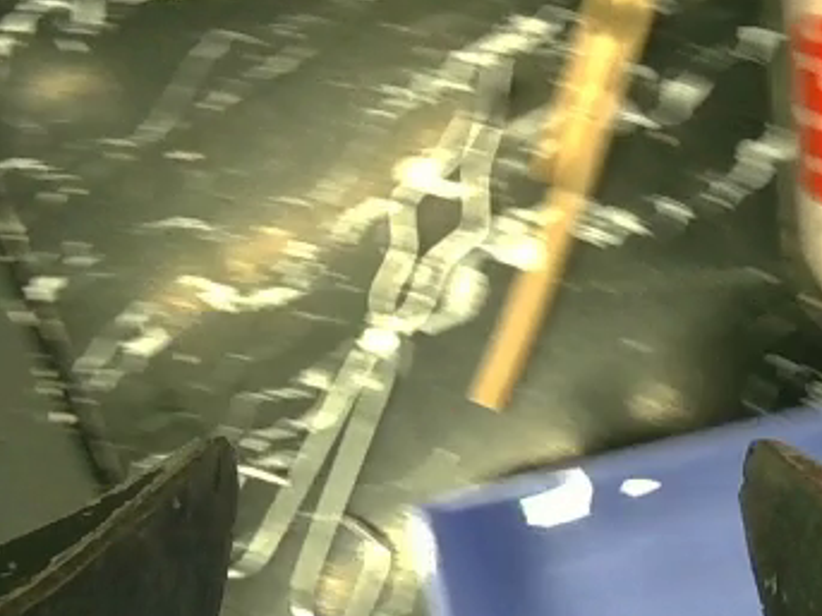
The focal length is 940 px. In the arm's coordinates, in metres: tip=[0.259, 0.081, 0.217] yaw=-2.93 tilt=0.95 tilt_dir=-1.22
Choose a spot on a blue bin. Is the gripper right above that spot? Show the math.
Blue bin: at (597, 607)
Where the gripper would land: (602, 430)
Offset right in the picture ≈ -0.003 m
Offset up in the picture ≈ -0.066 m
Picture right, in the arm's axes = (cos(yaw), sin(yaw)) = (cos(-2.93), sin(-2.93)) = (-0.978, -0.210)
Picture up, in the arm's axes = (-sin(yaw), cos(yaw)) = (0.210, -0.978)
Move = offset right * picture right + offset up * picture up = -0.003 * (-0.978, -0.210) + (-0.066) * (0.210, -0.978) = (-0.011, 0.065) m
New position = tip + move = (0.259, 0.081) + (-0.011, 0.065) = (0.248, 0.146) m
Length of the move = sqrt((-0.011)^2 + 0.065^2) = 0.066 m
Lined up (within 0.02 m)? 0.066 >= 0.02, so no
